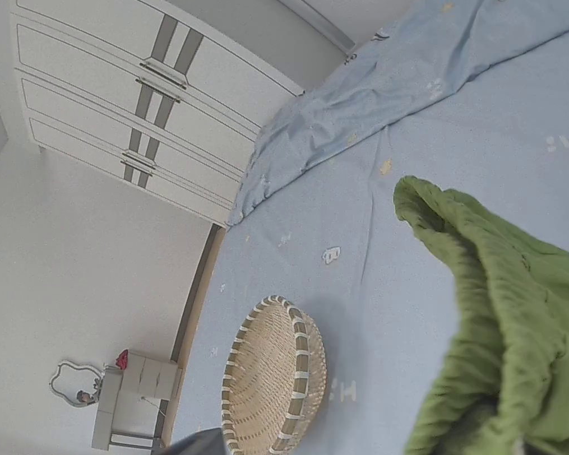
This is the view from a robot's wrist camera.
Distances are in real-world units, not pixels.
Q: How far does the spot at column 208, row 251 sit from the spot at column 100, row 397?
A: roughly 78.8 inches
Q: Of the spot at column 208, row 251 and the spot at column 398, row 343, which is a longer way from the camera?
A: the spot at column 208, row 251
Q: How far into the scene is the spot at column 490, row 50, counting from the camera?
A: roughly 14.8 inches
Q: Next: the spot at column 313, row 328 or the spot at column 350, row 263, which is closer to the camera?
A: the spot at column 313, row 328
